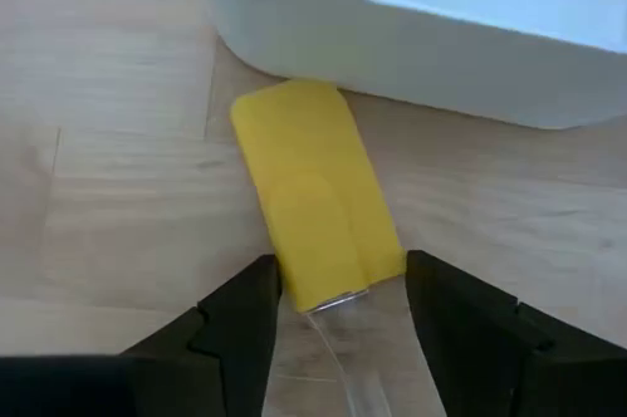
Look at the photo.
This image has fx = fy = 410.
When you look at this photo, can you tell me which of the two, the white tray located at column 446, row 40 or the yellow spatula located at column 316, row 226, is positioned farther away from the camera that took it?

the yellow spatula

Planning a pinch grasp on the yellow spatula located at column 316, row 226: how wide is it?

0.032 m

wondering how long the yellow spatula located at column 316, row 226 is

0.059 m

